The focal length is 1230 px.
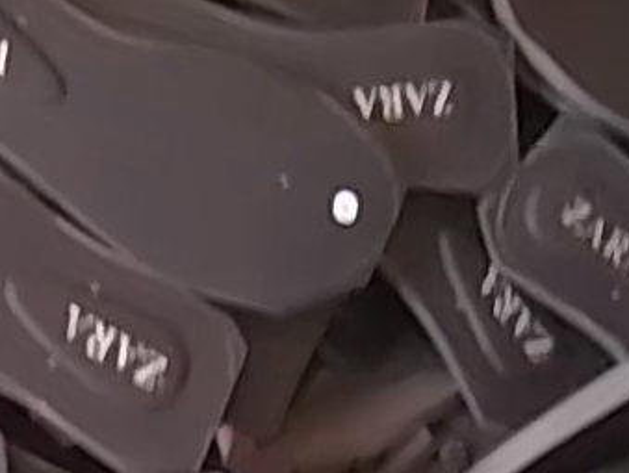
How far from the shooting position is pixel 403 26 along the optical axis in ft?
1.825

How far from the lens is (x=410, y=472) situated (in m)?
0.566

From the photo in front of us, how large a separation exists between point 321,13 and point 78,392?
0.200 metres

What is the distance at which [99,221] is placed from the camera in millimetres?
503

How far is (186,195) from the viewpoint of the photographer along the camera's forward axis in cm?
51.4

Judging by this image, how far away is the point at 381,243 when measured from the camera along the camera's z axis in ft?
1.759

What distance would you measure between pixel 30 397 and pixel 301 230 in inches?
5.25

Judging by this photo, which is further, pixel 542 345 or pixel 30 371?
pixel 542 345

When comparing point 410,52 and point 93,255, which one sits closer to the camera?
point 93,255

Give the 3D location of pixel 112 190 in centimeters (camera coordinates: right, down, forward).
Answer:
(-8.4, -1.9, 50.5)

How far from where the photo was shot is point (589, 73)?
58.8 centimetres

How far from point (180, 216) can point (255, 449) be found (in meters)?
0.102

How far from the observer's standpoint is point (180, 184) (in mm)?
514

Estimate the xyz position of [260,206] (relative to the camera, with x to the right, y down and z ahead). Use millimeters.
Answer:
(-23, -13, 523)

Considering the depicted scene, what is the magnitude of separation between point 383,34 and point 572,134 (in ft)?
0.334

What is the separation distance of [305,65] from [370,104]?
1.32 inches

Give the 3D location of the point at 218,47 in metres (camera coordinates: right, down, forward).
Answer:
(-0.042, -0.082, 0.528)

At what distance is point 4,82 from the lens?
49.3 cm

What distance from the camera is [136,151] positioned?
51.1 cm
